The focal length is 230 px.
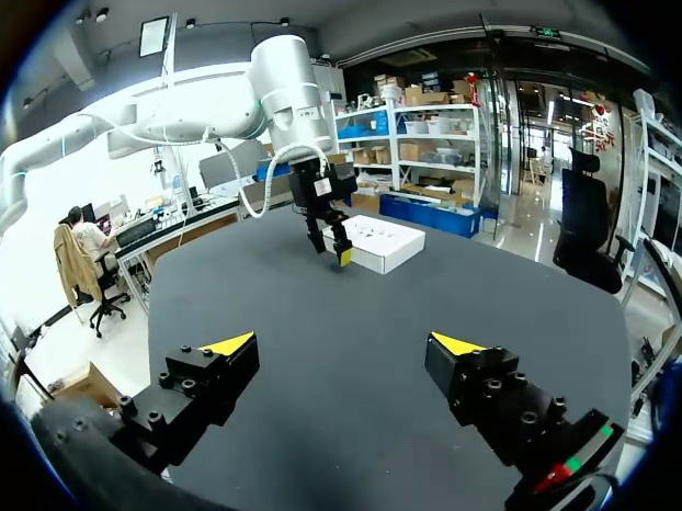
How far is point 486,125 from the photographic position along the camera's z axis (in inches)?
73.18

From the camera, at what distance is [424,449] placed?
0.144m

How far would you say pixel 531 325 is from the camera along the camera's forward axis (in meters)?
0.240

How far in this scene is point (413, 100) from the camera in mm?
2212

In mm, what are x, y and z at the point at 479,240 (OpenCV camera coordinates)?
(1416, -156, 2060)

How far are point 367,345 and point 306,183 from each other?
25.8cm

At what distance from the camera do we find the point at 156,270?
55.0cm

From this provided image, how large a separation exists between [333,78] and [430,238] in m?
4.196

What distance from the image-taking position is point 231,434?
0.167m

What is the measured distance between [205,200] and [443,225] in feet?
7.564

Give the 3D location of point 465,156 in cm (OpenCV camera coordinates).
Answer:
(145.9, -117.6, 226.1)

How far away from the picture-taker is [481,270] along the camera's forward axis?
0.384 m

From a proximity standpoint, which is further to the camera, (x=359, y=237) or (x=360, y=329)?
(x=359, y=237)

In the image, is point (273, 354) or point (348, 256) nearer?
point (273, 354)

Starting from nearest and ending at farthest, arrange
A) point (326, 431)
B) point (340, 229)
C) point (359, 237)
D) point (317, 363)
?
point (326, 431) < point (317, 363) < point (340, 229) < point (359, 237)

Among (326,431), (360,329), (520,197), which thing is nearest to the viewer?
(326,431)

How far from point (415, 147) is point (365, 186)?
0.920 metres

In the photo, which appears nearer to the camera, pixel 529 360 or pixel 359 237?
pixel 529 360

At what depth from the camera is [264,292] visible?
0.403 m

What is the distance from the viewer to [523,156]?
357.3 centimetres

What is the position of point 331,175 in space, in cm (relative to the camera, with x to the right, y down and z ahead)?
(-1.6, -13.1, 36.6)

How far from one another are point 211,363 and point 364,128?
12.523 ft

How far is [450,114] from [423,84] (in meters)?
0.483
